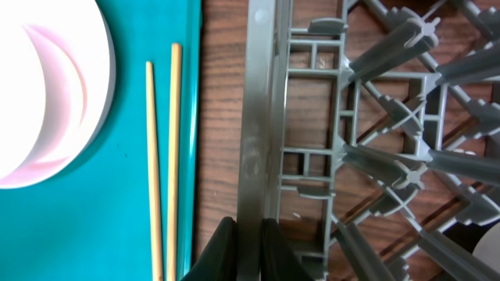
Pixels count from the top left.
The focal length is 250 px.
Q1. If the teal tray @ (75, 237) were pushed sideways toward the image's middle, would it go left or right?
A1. right

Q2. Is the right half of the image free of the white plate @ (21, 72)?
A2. yes

